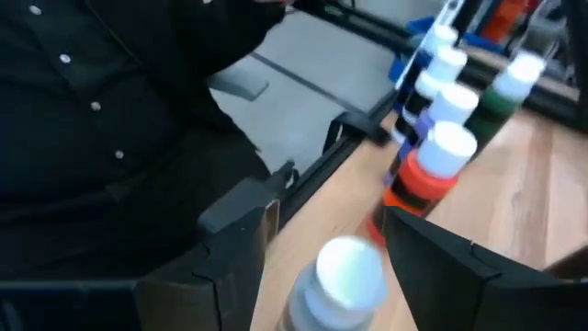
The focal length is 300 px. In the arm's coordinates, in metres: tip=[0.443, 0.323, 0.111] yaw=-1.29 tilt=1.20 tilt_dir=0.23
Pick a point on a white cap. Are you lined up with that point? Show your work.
White cap: at (446, 151)
Spot straight below the gripper: (287, 325)
Gap right in the picture ≈ 0.073 m
Gap up in the picture ≈ 0.059 m
Picture right, in the arm's axes = (cos(yaw), sin(yaw)) = (cos(-1.29), sin(-1.29)) = (0.277, -0.961)
Picture up, in the arm's axes = (-sin(yaw), cos(yaw)) = (0.961, 0.277)
Move = gap right × picture right + gap up × picture up = 0.073 × (0.277, -0.961) + 0.059 × (0.961, 0.277) = (0.077, -0.054) m
New position = tip + move = (0.443, 0.323) + (0.077, -0.054) = (0.520, 0.269) m
Distance to move = √(0.077² + (-0.054)²) = 0.094 m
Lined up (within 0.02 m)? 0.094 ≥ 0.02, so no
